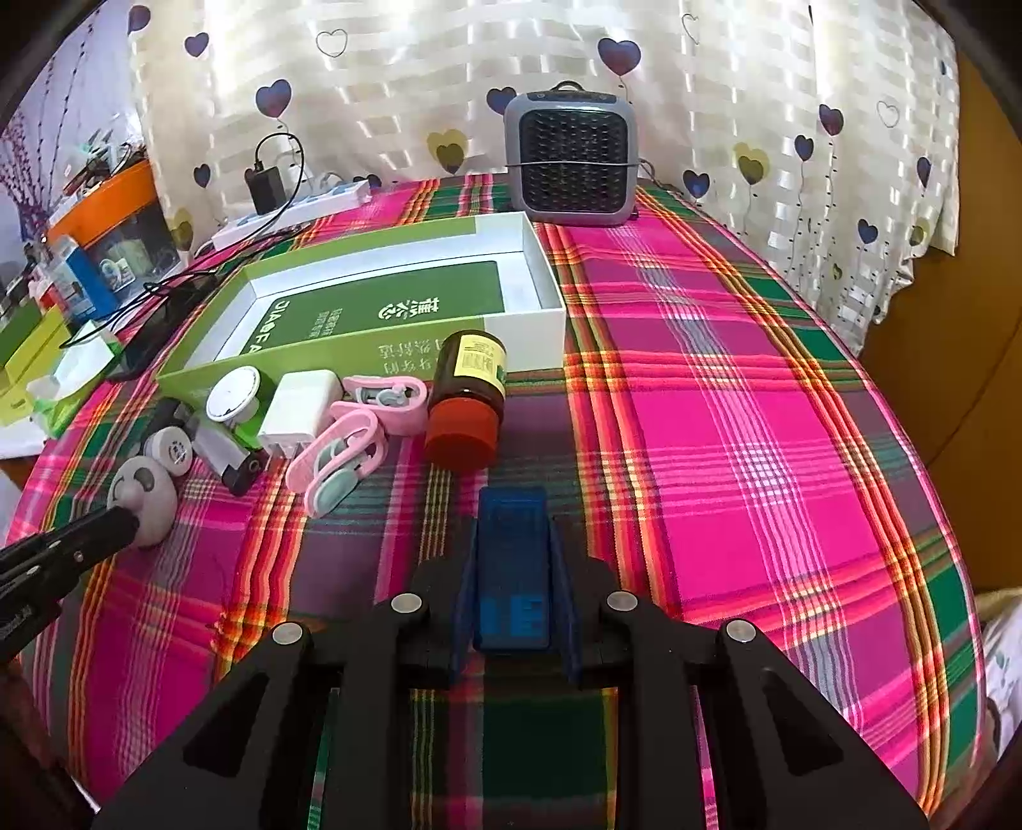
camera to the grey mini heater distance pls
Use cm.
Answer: About 27.6cm.
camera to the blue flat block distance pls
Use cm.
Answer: About 10.9cm.
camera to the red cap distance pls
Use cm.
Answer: About 13.7cm.
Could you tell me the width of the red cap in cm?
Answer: About 2.6cm.
